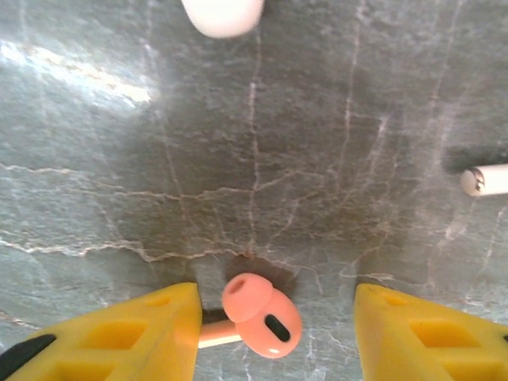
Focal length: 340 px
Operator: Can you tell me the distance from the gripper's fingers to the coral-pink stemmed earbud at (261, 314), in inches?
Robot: approx. 0.4 inches
